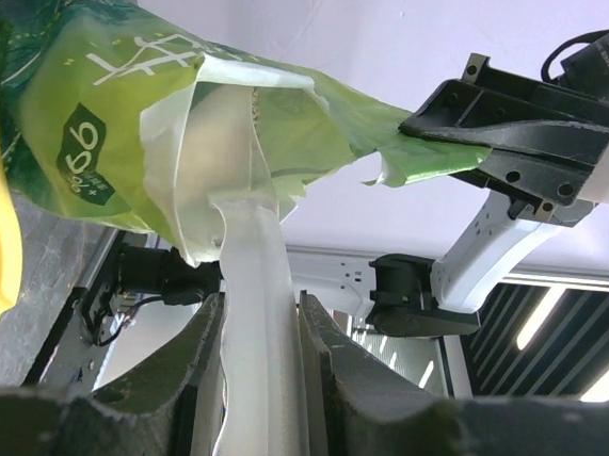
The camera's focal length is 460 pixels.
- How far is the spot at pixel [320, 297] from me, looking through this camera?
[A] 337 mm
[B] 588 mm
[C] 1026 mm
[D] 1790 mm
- B
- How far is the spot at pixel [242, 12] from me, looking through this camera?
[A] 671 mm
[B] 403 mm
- A
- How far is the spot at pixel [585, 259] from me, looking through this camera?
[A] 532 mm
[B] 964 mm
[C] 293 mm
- B
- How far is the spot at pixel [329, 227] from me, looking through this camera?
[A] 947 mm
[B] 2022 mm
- A
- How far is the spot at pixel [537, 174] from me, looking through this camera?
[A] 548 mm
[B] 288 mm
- B
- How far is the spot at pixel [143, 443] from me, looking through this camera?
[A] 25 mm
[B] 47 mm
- B
